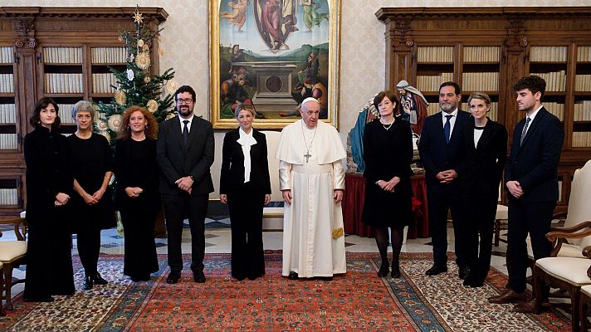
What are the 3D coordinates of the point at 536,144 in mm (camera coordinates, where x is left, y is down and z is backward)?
(-1795, -158, -4090)

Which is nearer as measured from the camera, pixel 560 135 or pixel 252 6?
pixel 560 135

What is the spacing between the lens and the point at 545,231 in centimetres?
412

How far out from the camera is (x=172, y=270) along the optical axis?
490 centimetres

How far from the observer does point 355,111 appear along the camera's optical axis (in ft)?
28.2

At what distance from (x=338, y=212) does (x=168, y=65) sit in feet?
15.0

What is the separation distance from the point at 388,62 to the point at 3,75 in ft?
18.5

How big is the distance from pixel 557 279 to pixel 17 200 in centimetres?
730

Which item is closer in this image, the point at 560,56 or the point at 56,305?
the point at 56,305

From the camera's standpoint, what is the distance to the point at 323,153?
495 centimetres

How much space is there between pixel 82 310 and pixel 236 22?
5426 mm

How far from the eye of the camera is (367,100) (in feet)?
28.1

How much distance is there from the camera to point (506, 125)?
8.09m

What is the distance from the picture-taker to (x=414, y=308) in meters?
4.23

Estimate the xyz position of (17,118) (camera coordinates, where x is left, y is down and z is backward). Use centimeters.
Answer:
(403, -69, -796)

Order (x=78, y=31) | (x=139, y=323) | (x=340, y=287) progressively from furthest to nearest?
1. (x=78, y=31)
2. (x=340, y=287)
3. (x=139, y=323)

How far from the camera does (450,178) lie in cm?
486

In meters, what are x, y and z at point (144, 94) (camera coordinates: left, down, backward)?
(1.87, -0.89, -6.80)

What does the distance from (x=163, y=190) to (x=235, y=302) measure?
120 centimetres

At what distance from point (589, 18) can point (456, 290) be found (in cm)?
548

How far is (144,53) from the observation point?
674 cm

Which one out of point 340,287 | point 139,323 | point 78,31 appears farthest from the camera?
point 78,31

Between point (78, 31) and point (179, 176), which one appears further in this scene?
point (78, 31)
